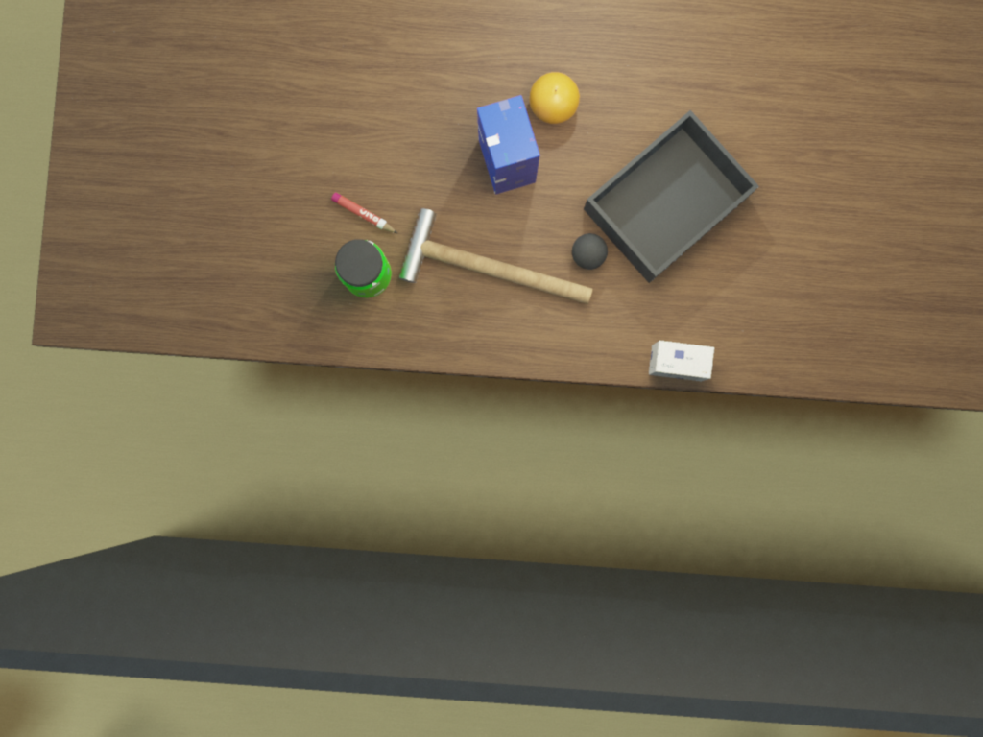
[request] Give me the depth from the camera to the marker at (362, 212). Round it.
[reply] 1.7 metres
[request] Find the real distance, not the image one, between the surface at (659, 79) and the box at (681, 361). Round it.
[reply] 0.4 metres
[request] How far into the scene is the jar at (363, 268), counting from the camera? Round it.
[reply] 1.6 metres
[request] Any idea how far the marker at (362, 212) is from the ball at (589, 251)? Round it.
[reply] 0.4 metres
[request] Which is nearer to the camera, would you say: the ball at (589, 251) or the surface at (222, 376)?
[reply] The ball at (589, 251)
